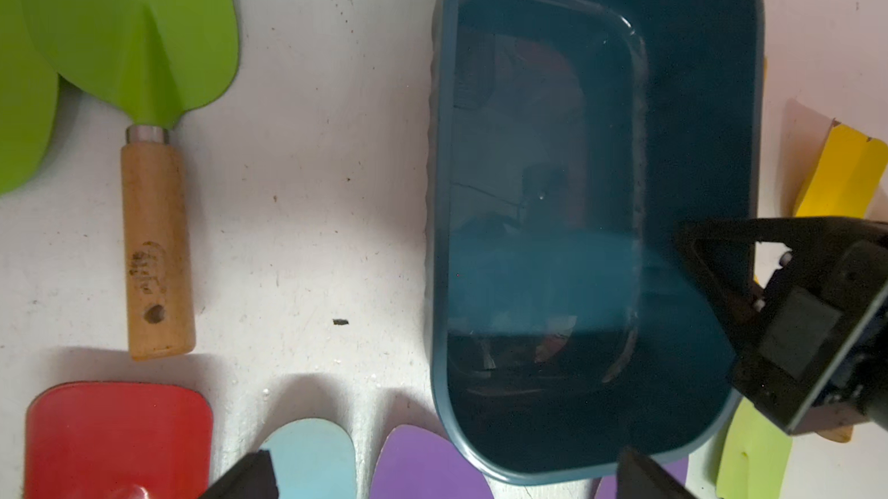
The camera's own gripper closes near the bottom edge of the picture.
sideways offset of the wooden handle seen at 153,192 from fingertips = 11 cm to the left
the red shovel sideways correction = 13 cm to the left
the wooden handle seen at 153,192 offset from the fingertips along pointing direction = 8 cm
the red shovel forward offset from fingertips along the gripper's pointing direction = 5 cm
